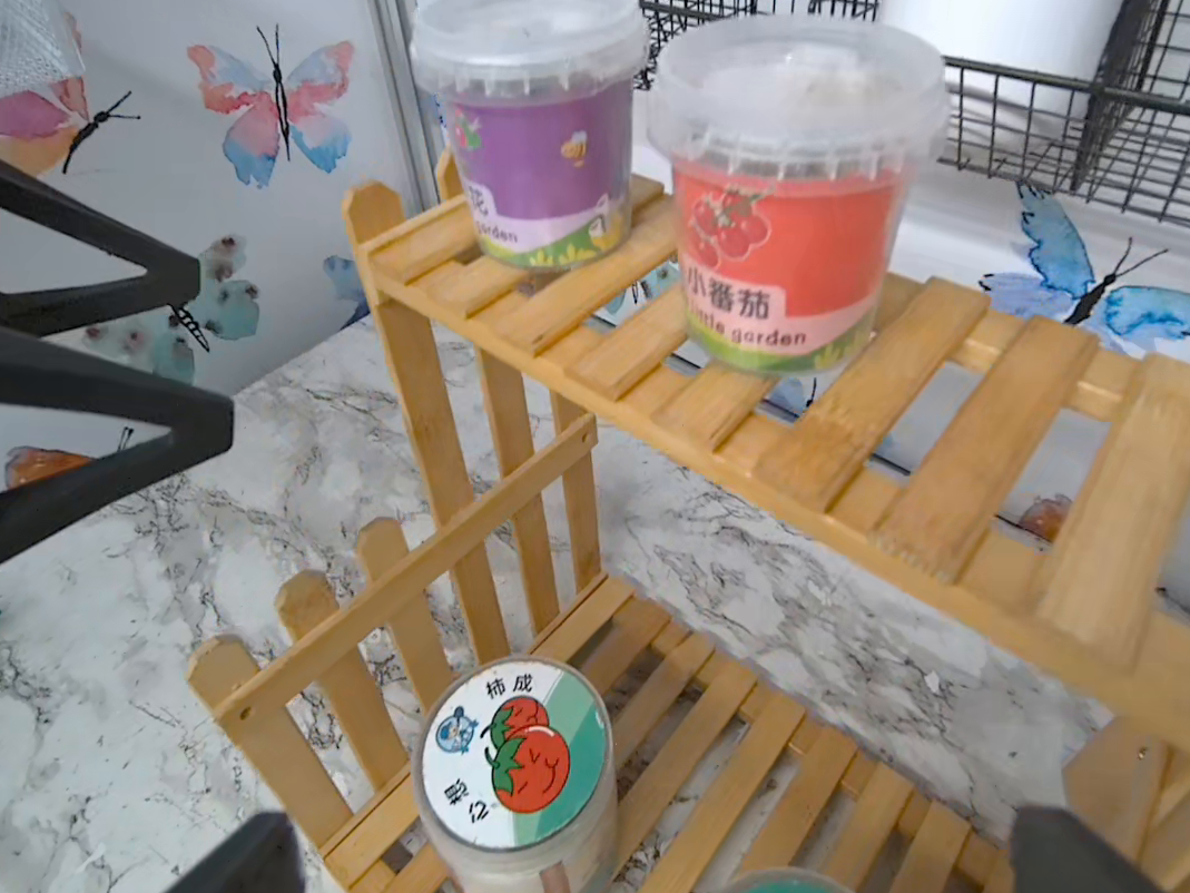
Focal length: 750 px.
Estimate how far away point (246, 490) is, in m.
0.572
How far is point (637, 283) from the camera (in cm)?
24.2
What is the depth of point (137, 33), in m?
0.567
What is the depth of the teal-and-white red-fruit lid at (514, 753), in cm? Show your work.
Actual span ≈ 7.9 cm
Endpoints: (420, 753), (610, 753)
Span in the image = 610 − 420 = 190 px
Depth = focal length × actual span ÷ span in the image = 750 × 7.9 ÷ 190 = 31.2 cm
